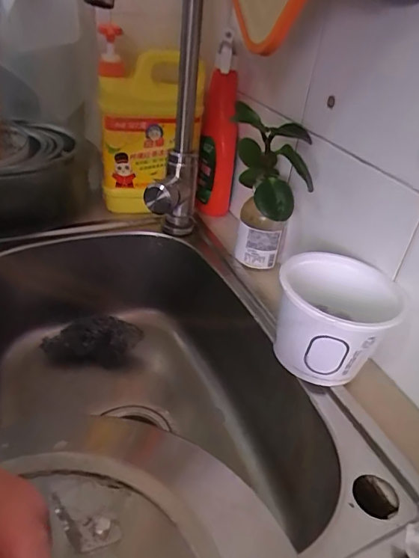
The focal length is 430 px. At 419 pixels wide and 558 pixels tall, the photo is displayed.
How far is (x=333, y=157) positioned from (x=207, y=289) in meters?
0.242

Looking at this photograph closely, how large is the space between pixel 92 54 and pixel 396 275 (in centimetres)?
59.3

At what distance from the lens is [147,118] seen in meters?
0.582

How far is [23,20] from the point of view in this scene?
0.565 meters

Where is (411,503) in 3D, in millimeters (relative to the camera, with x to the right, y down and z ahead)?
(153, 169, 327)

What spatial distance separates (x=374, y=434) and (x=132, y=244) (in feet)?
1.388

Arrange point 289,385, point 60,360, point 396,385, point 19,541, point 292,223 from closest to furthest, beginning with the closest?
point 19,541 → point 396,385 → point 289,385 → point 292,223 → point 60,360

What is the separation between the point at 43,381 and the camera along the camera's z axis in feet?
1.951

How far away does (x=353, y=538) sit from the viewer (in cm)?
30.2

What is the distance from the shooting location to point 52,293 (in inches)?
25.57

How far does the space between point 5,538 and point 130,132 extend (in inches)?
20.74

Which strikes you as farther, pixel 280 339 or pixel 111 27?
pixel 111 27

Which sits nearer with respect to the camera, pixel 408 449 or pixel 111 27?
pixel 408 449

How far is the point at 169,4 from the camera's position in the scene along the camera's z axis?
49.4cm

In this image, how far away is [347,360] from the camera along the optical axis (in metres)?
0.382

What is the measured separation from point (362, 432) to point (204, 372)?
0.888 ft

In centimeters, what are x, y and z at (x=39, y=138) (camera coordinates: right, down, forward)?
(-25.0, -20.6, 63.7)

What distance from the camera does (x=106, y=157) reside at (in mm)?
615

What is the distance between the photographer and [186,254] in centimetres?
60.0

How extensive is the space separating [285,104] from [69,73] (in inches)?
17.20

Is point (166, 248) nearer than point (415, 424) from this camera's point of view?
No

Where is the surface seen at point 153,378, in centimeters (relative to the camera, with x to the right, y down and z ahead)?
(-8.3, 14.7, 64.4)

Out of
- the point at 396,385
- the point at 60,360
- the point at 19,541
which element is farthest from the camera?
the point at 60,360
